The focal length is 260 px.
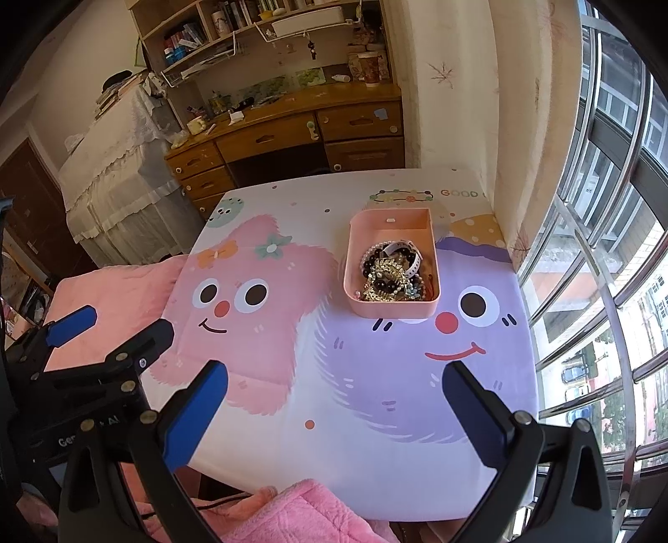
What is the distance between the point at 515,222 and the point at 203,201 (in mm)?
1445

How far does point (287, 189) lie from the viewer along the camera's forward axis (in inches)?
23.10

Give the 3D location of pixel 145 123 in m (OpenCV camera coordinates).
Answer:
(-1.042, -0.898, 0.883)

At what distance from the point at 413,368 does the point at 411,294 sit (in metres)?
0.099

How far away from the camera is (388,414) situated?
0.278 m

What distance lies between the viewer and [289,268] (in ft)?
1.440

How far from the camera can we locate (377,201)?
1.617 feet

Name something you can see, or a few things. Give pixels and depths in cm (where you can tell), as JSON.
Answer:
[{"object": "pink box", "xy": [393, 311], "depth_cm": 33.0}, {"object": "cartoon-printed table", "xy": [355, 460], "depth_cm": 25.5}, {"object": "window", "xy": [606, 250]}]

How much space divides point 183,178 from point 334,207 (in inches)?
43.17

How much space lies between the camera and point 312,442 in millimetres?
276

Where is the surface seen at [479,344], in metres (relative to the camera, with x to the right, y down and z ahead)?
(0.193, 0.076, 0.298)

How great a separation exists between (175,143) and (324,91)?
791 millimetres

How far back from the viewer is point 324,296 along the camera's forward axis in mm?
392

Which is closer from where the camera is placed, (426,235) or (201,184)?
(426,235)

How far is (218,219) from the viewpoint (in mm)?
586

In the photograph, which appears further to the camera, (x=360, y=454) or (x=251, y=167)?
(x=251, y=167)

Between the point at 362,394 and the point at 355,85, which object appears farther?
the point at 355,85

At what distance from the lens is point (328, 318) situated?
370 mm
